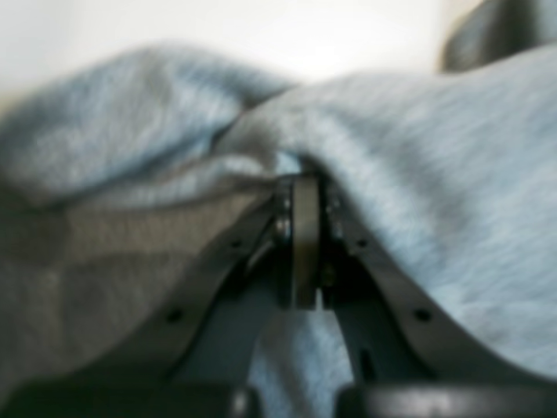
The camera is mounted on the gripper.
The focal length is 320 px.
is the camera less than 9 cm away from point (231, 195)
[a] Yes
[b] No
-> [b]
I need to know: is point (78, 19) nearer the camera than point (255, 223) is?
[a] Yes
[b] No
-> [b]
How far away does point (136, 145) sit from the point where this was shot?
[a] 12 cm
[b] 40 cm
[c] 22 cm
-> [a]
Tell me if point (143, 371) is beyond 3 cm from the camera.
[a] No
[b] Yes
-> [b]
How far away does point (242, 194) sit from the point where this was shot?
[a] 18 cm
[b] 12 cm
[c] 8 cm
[d] 28 cm
-> [b]
distance from camera to point (257, 35)?
[a] 5 cm
[b] 8 cm
[c] 13 cm
-> [c]
What is the distance between point (136, 145) and point (231, 195), measured point to point?
[a] 4 cm
[b] 2 cm
-> [a]
Between point (257, 35) and point (78, 19), how far is it?
[a] 4 cm
[b] 7 cm
[c] 12 cm
[d] 3 cm
-> [b]
